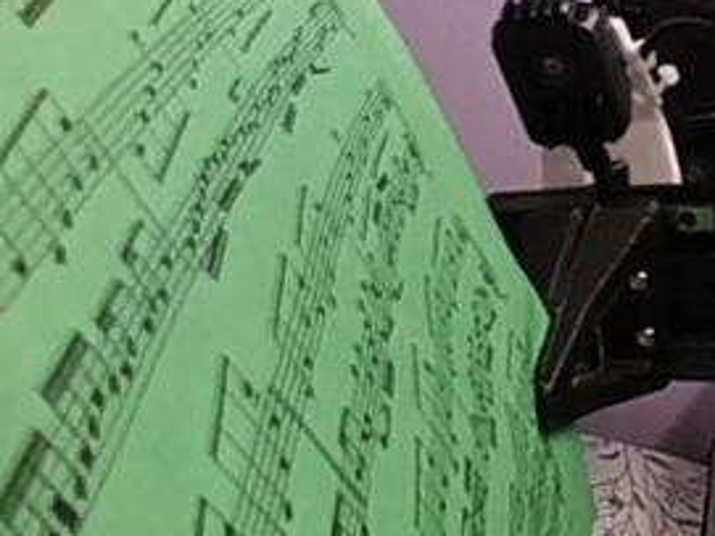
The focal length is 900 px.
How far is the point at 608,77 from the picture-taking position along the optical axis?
26.6 centimetres

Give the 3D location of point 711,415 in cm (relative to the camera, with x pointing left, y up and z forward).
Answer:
(-34.1, -14.6, 81.9)

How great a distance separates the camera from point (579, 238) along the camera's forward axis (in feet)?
0.942

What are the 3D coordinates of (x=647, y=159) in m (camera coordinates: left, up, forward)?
(-0.101, 0.038, 0.302)

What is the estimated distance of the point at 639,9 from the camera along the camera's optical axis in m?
0.335

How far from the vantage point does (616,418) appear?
848mm

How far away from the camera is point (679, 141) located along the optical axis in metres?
0.349

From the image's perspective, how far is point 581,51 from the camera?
0.263 m

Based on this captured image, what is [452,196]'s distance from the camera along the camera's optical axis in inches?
8.23

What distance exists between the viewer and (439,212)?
197mm

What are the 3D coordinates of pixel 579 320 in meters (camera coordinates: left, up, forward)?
(-0.066, -0.016, 0.261)

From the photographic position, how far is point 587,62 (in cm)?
26.5
